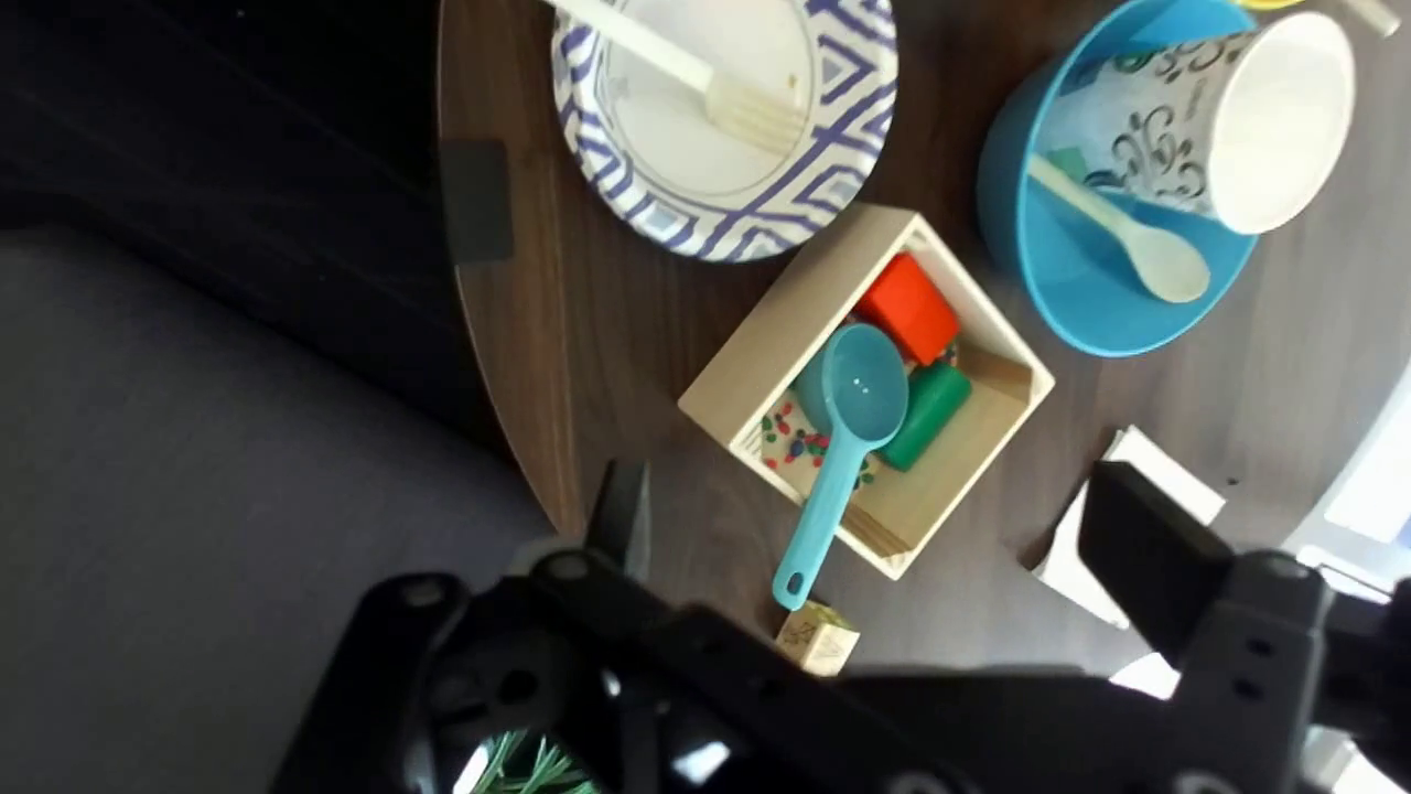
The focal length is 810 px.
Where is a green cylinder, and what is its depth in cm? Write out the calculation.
Location: (929, 417)
Edges: (880, 459), (955, 366)
Size in the image = sqrt((955 - 880)**2 + (459 - 366)**2) = 119 px
Real size ~ 6.3 cm
Distance from the camera = focal length * real size / size in the image = 810 * 6.3 / 119 = 42.9 cm
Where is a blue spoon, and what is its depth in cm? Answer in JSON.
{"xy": [821, 512], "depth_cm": 37.1}
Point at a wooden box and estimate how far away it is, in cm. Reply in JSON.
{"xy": [761, 347], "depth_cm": 37.4}
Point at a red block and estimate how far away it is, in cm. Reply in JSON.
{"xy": [909, 309], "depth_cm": 39.7}
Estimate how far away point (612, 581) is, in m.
0.113
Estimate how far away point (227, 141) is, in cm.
110.5
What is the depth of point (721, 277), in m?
0.389
